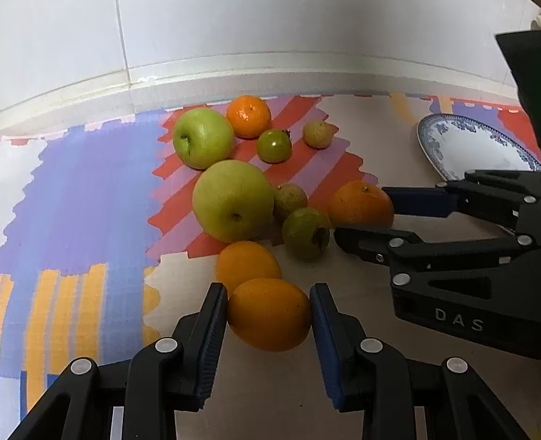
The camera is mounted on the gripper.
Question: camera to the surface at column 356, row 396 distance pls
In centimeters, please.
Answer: 6.2

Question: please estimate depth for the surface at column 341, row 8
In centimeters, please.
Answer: 25.4

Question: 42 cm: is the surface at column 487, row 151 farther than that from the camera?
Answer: No

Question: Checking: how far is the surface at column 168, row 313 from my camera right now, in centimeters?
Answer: 14.9

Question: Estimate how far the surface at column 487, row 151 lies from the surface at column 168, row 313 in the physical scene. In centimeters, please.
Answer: 37.6

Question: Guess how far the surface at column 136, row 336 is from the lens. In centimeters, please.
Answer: 13.7

